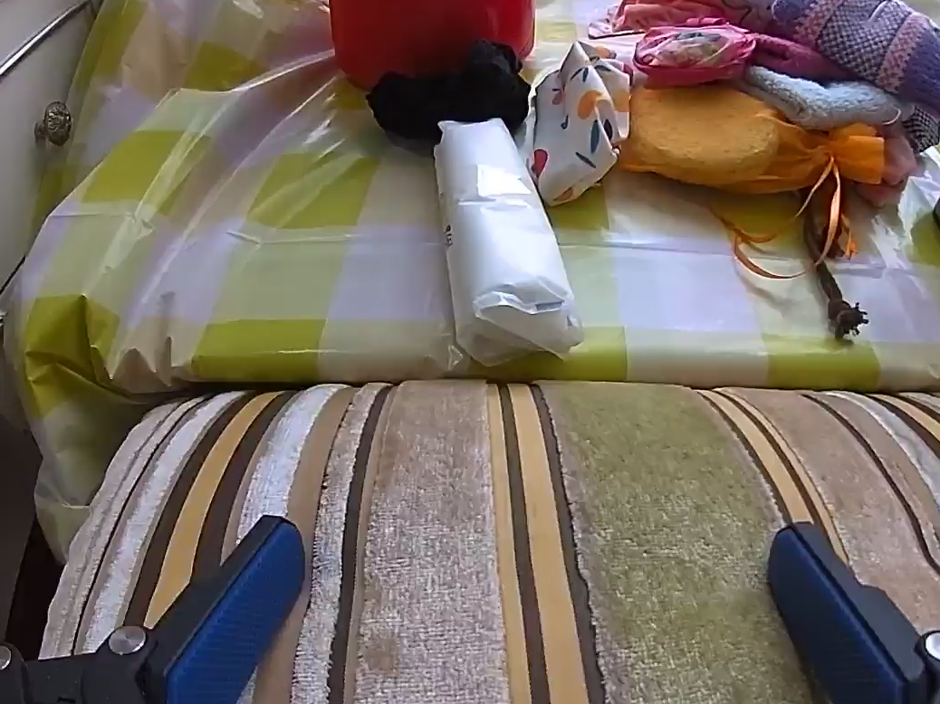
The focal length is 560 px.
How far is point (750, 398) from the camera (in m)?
0.170
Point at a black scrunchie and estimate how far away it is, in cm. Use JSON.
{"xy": [455, 90], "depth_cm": 25.8}
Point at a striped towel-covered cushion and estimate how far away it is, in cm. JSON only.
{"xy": [546, 687], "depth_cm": 8.5}
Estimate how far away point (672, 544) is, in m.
0.111
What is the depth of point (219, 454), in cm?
14.6
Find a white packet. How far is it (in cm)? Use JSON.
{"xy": [501, 243], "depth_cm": 18.4}
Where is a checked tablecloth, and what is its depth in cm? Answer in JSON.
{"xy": [256, 225], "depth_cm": 23.2}
